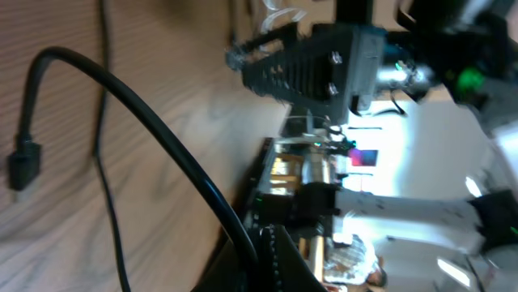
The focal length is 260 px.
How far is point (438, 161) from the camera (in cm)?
289.5
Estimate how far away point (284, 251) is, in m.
0.07
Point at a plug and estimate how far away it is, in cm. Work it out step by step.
Position in the image: (24, 159)
Endpoints: (24, 142), (24, 187)
Size in pixels = 187 - 142 = 45 px
Actual size: about 2.7 cm
Distance = focal length * actual size / size in pixels = 260 * 2.7 / 45 = 15.6 cm
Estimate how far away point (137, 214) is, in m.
0.24
